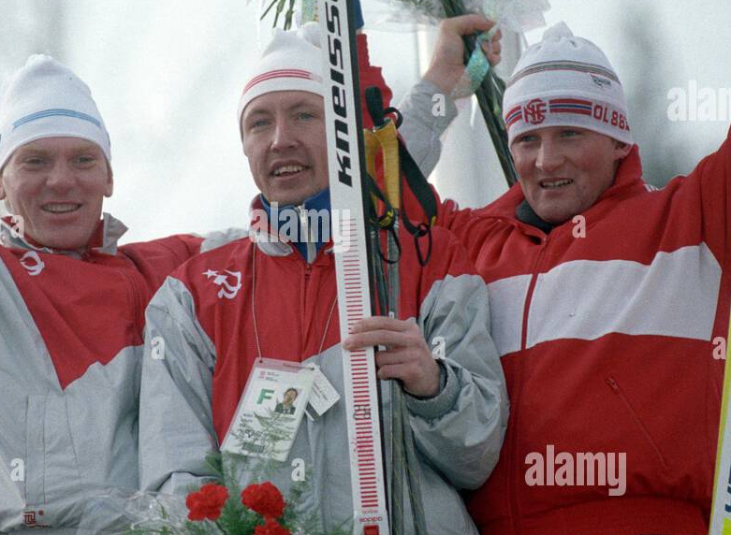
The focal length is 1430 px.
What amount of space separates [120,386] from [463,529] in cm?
85

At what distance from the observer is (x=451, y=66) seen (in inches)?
150

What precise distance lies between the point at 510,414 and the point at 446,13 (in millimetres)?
1228

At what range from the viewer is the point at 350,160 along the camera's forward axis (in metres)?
2.84

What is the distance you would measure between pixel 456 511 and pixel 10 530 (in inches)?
40.0

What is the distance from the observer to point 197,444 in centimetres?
302

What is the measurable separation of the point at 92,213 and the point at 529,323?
44.1 inches

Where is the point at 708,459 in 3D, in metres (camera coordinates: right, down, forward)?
(0.74, 0.42, 3.13)

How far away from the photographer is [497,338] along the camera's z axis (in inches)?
131

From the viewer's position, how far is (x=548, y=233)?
3487mm

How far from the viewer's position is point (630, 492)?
3.07m

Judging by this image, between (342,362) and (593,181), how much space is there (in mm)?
853

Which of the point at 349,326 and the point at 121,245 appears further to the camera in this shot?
the point at 121,245

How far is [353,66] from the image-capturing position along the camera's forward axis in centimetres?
289

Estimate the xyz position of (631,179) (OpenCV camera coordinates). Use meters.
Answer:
(0.64, -0.21, 3.48)

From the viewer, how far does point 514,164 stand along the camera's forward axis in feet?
12.3

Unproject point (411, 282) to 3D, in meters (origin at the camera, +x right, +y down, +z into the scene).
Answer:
(0.10, 0.03, 3.19)

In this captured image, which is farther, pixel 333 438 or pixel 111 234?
pixel 111 234

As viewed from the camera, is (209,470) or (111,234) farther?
(111,234)

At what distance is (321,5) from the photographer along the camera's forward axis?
288cm

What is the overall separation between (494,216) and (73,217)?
3.46ft
